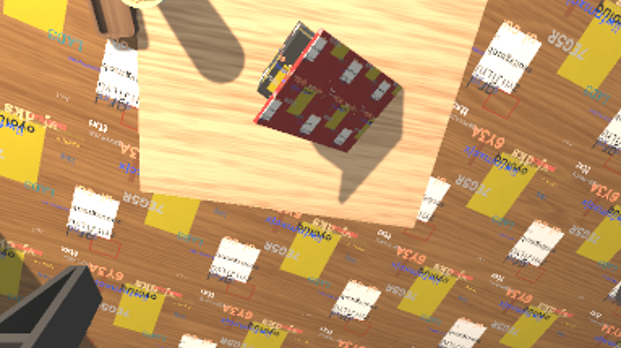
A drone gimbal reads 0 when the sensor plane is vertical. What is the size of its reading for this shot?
66 degrees.
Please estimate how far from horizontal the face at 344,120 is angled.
44 degrees.
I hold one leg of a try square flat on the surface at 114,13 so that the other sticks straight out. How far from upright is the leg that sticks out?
0 degrees.
